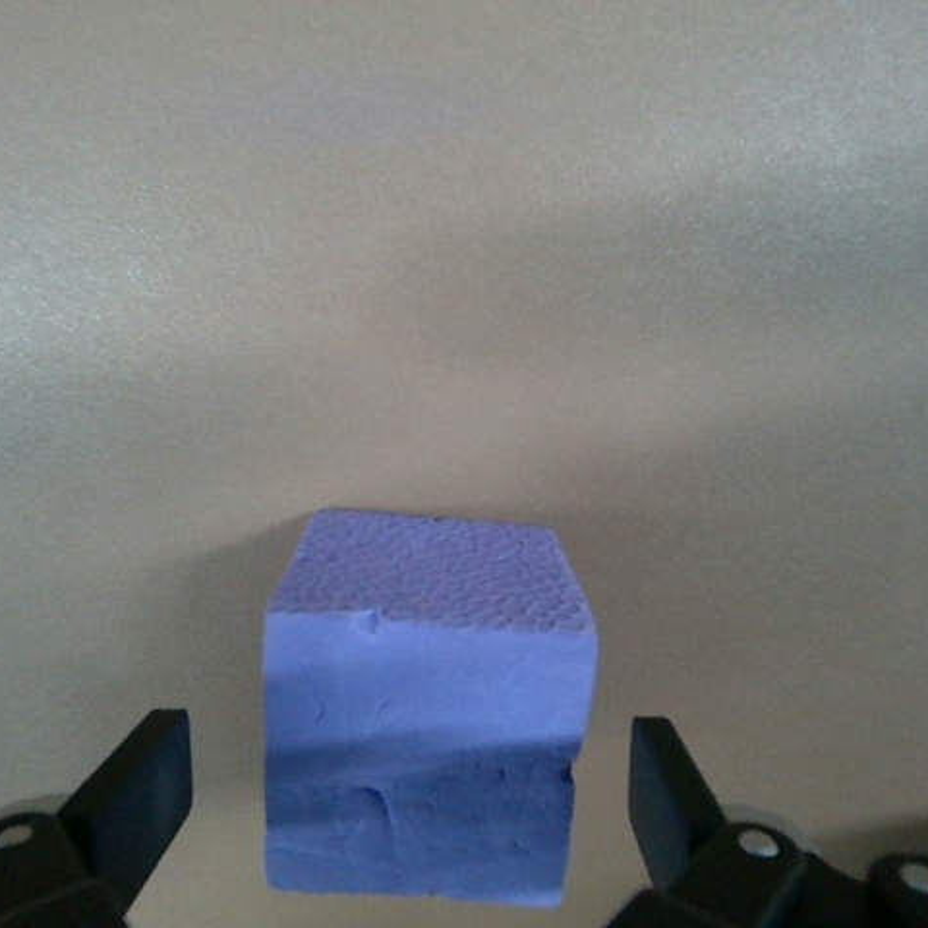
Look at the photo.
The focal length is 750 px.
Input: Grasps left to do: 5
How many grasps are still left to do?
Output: 5 grasps
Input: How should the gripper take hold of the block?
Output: Gently, by its left and right sides.
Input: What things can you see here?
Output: A blue-purple block, two black gripper fingers and a plain greyish-beige surface.
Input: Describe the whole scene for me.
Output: A blue-purple block with a pebbly top and a dented front sits on a plain, slightly shiny greyish-beige surface. Two black gripper fingers reach in from the bottom corners, one on each side of the block. Soft bands of light and shadow fall across the surface.
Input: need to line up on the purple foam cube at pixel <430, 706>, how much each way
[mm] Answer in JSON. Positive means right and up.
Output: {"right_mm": 5, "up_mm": 23}
